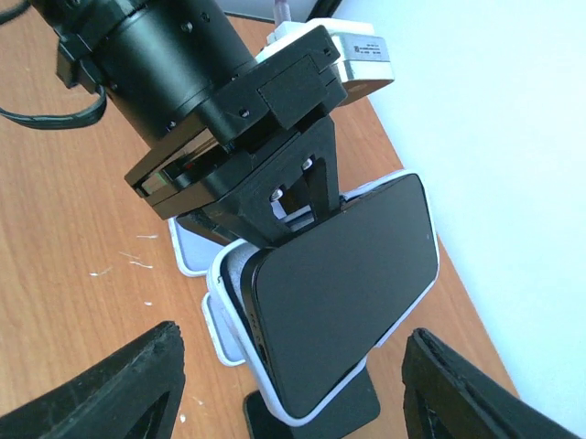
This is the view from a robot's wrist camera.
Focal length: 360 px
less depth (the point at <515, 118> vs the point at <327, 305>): The point at <327, 305>.
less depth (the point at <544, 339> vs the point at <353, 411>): The point at <353, 411>.
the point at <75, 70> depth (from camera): 13.0 cm.
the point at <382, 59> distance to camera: 17.9 cm.
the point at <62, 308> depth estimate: 29.6 cm.
